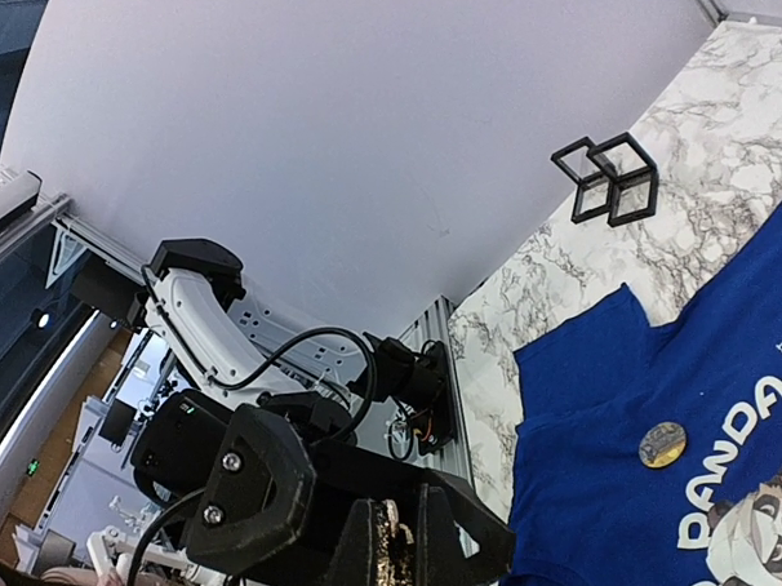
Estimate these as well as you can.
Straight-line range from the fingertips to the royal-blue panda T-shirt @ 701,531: 11.7in.
